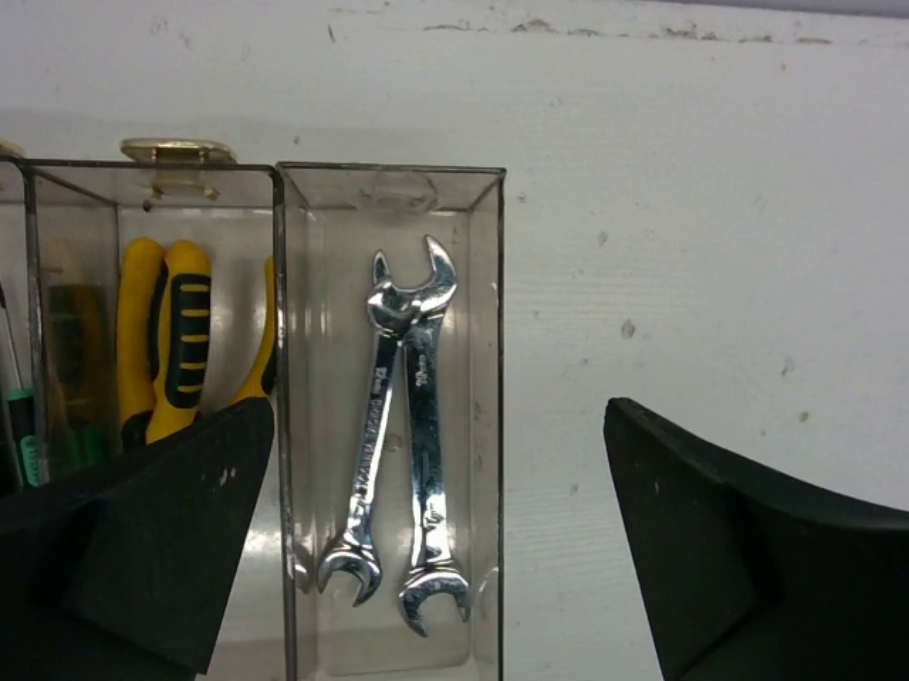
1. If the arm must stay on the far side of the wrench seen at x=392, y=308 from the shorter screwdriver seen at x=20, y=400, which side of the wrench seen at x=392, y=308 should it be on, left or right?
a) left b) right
b
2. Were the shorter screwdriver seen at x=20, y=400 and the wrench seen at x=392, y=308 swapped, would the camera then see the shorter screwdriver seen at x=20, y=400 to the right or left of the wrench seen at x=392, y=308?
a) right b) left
a
